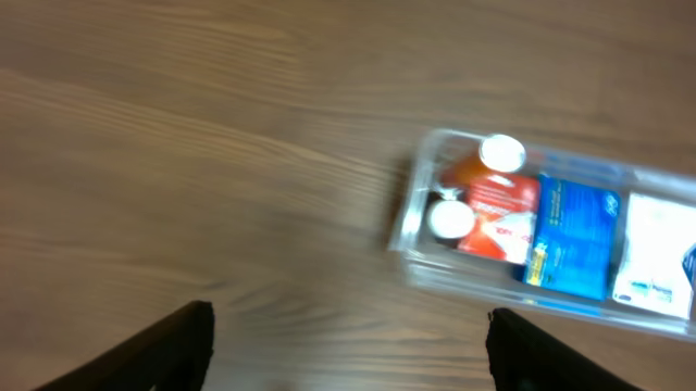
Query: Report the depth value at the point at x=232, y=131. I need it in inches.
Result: approx. 15.2 inches
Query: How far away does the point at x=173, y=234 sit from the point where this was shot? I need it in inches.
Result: approx. 14.9 inches
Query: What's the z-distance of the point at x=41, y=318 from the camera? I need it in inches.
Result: approx. 14.6 inches
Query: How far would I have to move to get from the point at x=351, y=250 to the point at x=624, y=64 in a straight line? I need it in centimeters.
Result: approx. 37.5 centimeters
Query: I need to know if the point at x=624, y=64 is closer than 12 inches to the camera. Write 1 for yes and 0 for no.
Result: 0
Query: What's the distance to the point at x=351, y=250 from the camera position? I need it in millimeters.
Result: approx. 381 millimeters
